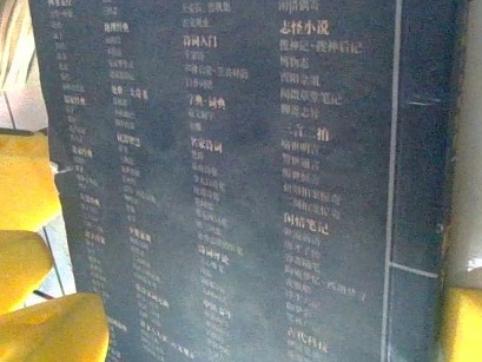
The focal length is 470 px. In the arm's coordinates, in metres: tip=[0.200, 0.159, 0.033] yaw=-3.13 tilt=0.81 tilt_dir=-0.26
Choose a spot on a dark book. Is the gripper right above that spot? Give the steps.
Dark book: at (248, 56)
Spot straight below the gripper: (307, 292)
Offset right in the image ≈ -0.015 m
Offset up in the image ≈ 0.049 m
Image right, in the arm's axes = (cos(yaw), sin(yaw)) = (cos(-3.13), sin(-3.13)) = (-1.000, -0.012)
Image up, in the arm's axes = (-sin(yaw), cos(yaw)) = (0.012, -1.000)
Move = offset right * image right + offset up * image up = -0.015 * (-1.000, -0.012) + 0.049 * (0.012, -1.000) = (0.016, -0.049) m
Goal = tip + move = (0.200, 0.159) + (0.016, -0.049) = (0.216, 0.110) m
Distance to move = sqrt(0.016^2 + (-0.049)^2) = 0.052 m
Lined up (within 0.02 m)? 0.052 >= 0.02, so no
